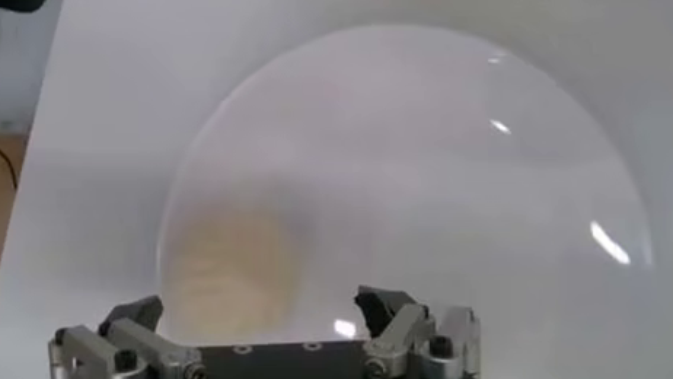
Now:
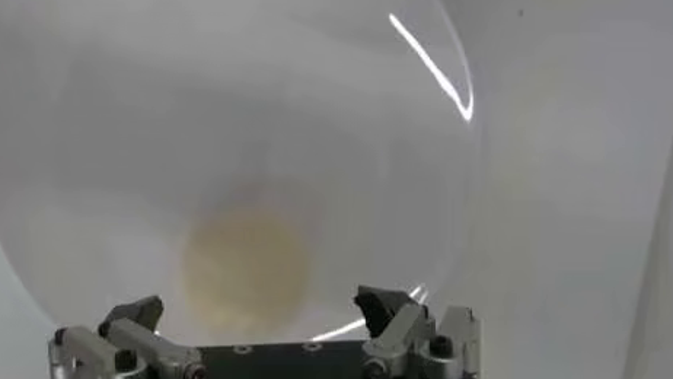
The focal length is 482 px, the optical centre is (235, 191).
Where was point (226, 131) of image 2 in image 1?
[374, 260]
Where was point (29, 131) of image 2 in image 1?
[196, 273]
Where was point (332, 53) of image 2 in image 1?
[475, 176]
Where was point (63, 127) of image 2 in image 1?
[224, 266]
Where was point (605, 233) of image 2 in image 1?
out of view
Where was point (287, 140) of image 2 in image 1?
[435, 264]
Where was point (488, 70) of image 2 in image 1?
[640, 176]
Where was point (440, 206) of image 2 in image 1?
[601, 323]
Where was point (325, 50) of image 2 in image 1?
[467, 174]
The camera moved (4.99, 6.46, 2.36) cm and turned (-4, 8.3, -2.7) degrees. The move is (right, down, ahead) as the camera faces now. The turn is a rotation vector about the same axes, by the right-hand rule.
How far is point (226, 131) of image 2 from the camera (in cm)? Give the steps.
Same point in image 1: (374, 260)
Lens distortion: small
With the camera's turn undone = (374, 260) rotated by (4, -8.3, 2.7) degrees = (298, 229)
Shift in y = 229 - 131 = 98 px
Pixels from centre = 229 - 191 = 38 px
Depth = (focal length * move down - pixels from centre * move ahead) / shift = (482 * 6.46 - 38 * 2.36) / 98 = (3113.72 - 89.68) / 98 = 3024.04 / 98 = 30.9 cm
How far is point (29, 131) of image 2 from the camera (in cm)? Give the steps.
Same point in image 1: (196, 273)
Lens distortion: small
With the camera's turn undone = (196, 273) rotated by (4, -8.3, 2.7) degrees = (122, 237)
Shift in y = 237 - 131 = 106 px
Pixels from centre = 237 - 191 = 46 px
Depth = (focal length * move down - pixels from centre * move ahead) / shift = (482 * 6.46 - 46 * 2.36) / 106 = (3113.72 - 108.56) / 106 = 3005.16 / 106 = 28.4 cm
